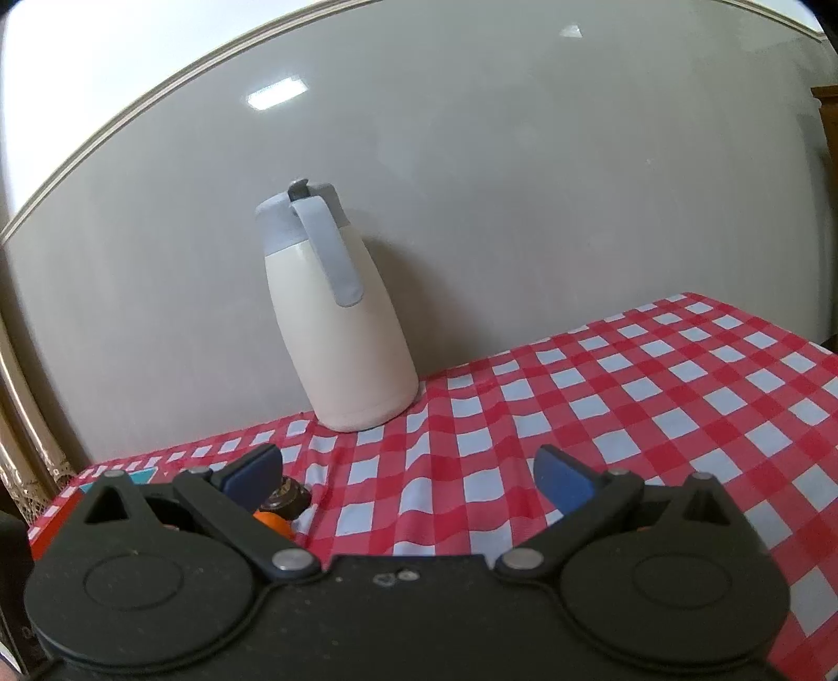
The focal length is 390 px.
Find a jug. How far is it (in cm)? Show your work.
Pixel: (341, 325)
Opposite edges: (279, 326), (383, 284)
Size in the image = √((383 − 279)² + (326 − 284)²) = 112 px
True size ≈ 11.6 cm
Depth = focal length × true size / size in the image = 390 × 11.6 / 112 = 40.4 cm
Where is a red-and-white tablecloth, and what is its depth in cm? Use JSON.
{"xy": [629, 398], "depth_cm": 29.7}
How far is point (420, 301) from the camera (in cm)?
49.0
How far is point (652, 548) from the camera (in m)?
0.053
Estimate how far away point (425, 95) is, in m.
0.404
